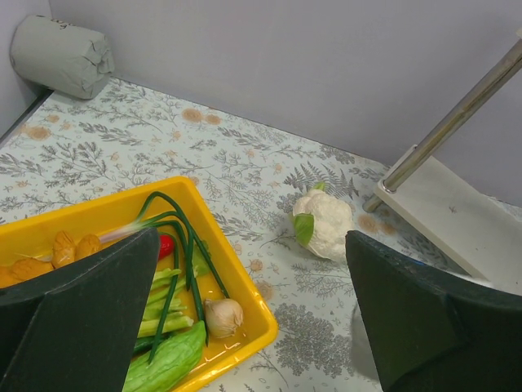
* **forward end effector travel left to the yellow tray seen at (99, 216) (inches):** 6.0
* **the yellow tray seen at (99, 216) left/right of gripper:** left
